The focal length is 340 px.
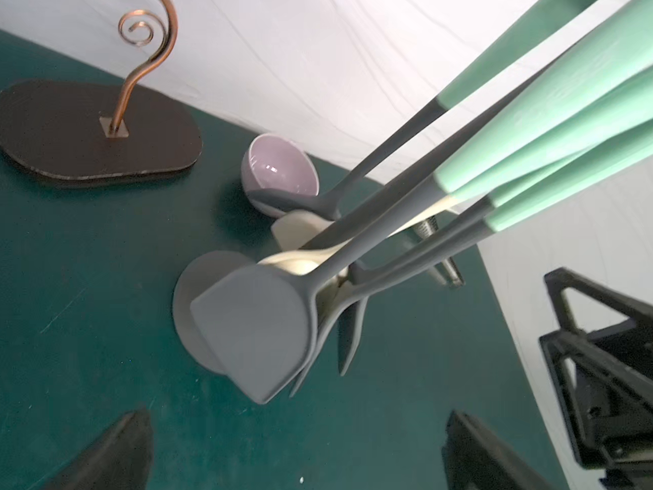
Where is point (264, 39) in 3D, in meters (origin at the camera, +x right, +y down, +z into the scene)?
(-0.082, -0.252, 0.437)

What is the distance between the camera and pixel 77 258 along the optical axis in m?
0.311

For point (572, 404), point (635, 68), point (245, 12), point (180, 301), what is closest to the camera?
point (635, 68)

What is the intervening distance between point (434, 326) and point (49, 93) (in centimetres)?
64.2

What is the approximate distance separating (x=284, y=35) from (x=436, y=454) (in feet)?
1.907

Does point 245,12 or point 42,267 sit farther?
point 245,12

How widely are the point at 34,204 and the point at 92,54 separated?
21.1cm

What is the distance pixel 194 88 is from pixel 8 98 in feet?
0.722

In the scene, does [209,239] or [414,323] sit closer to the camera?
[209,239]

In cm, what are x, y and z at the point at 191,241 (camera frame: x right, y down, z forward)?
(-16.3, -0.4, 39.6)

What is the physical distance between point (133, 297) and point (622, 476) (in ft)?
1.282

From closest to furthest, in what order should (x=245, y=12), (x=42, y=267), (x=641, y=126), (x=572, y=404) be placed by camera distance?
1. (x=641, y=126)
2. (x=572, y=404)
3. (x=42, y=267)
4. (x=245, y=12)

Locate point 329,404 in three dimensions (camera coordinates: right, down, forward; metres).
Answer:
(0.002, 0.184, 0.425)

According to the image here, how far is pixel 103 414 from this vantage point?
0.911 feet

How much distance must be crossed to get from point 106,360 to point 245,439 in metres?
0.154

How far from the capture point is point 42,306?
279mm

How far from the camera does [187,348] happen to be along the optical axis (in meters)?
0.341

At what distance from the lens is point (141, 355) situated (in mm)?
314

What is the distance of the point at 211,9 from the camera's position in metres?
0.389

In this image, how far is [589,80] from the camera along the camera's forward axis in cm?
12.2

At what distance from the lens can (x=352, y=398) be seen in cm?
45.2

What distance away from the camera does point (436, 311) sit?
660 mm

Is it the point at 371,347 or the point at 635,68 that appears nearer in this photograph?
the point at 635,68
